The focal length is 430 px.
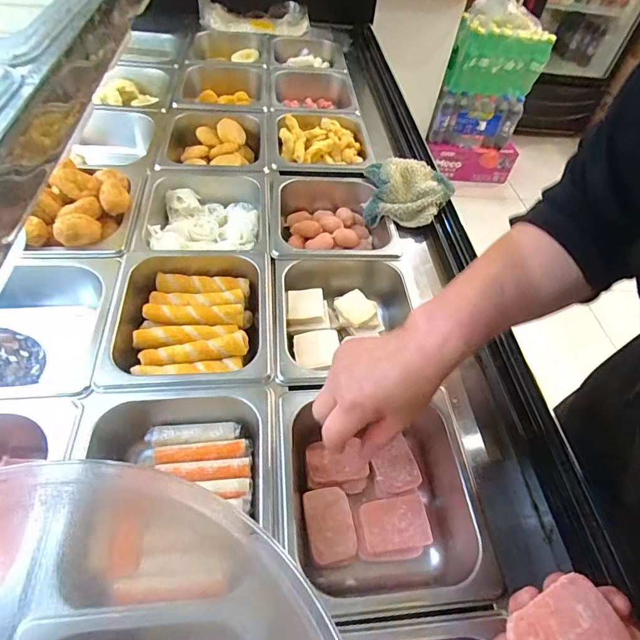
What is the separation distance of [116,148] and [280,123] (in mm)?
274

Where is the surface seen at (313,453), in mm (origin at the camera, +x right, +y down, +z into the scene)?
(-6, 126, 407)

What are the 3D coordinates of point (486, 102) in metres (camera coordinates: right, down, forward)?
(0.697, -0.910, 1.770)

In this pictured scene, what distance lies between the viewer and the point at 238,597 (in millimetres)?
287

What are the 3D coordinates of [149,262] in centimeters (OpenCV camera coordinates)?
(-18.7, -6.3, 47.3)

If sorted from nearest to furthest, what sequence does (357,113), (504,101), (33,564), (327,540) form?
(33,564) → (327,540) → (357,113) → (504,101)

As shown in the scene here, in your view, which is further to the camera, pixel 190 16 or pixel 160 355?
pixel 190 16

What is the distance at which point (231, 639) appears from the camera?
0.292 meters

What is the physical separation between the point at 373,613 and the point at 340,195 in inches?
20.72

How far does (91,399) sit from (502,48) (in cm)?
190.4

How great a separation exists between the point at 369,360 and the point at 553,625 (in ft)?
0.585

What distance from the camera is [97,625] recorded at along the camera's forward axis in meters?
0.272

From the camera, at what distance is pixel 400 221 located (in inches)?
21.61

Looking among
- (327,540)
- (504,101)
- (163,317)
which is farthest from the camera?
(504,101)

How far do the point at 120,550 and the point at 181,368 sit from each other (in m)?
0.161

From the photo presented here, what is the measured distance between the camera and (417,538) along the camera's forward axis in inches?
14.34

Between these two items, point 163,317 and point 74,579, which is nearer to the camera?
point 74,579

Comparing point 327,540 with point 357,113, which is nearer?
point 327,540

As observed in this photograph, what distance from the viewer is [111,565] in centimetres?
31.4

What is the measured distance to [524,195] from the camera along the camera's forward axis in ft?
6.213

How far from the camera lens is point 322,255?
50.4 centimetres

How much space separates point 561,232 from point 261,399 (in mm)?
288

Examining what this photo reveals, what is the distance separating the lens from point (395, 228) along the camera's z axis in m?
0.549
